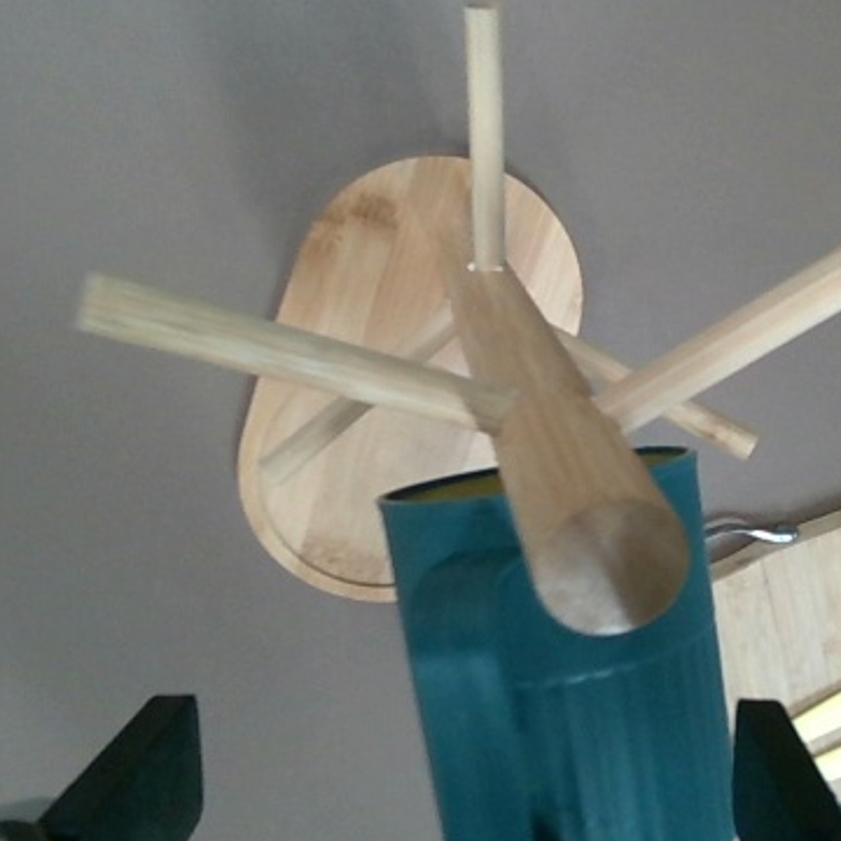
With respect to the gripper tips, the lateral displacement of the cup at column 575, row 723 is 20 mm to the right.
